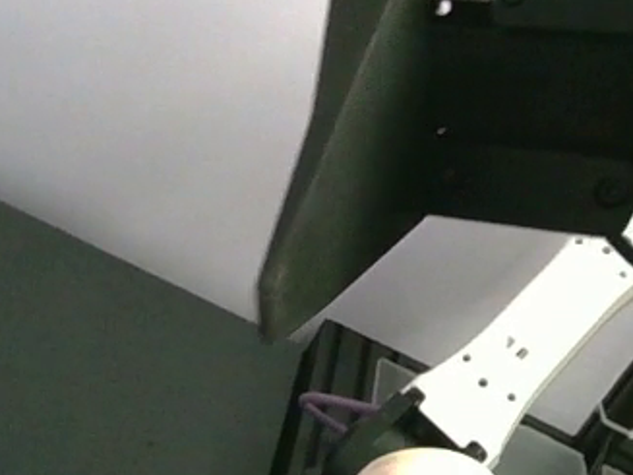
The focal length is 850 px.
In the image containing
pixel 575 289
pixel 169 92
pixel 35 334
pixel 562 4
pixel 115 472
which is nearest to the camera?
pixel 562 4

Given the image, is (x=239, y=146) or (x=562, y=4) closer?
(x=562, y=4)

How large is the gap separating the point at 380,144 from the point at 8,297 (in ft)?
1.727

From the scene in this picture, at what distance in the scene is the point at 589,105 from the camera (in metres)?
0.186

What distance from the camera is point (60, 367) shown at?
0.612 m

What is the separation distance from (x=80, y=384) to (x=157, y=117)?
0.237 metres

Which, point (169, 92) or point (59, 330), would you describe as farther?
point (169, 92)

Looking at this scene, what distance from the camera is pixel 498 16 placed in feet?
0.611

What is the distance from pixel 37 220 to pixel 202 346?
18.2 cm

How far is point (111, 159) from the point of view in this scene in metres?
0.748

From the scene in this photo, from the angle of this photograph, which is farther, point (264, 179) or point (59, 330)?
point (264, 179)

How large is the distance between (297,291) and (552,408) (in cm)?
72.1

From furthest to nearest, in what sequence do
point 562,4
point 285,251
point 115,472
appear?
point 115,472, point 562,4, point 285,251

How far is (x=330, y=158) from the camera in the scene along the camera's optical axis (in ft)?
0.536

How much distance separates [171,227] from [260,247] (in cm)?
8.0

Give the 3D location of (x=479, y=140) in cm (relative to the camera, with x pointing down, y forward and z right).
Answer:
(-2.4, 20.2, 4.0)

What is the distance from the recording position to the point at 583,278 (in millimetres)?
504

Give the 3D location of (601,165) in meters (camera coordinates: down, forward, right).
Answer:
(-0.016, 0.188, 0.066)

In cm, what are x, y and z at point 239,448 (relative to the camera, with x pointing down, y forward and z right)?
(15.0, 62.1, -5.3)

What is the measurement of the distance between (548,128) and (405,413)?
29.9cm

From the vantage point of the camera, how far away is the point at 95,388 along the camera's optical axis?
0.610 meters

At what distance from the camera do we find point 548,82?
189mm

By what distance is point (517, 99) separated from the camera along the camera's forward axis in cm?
19.4
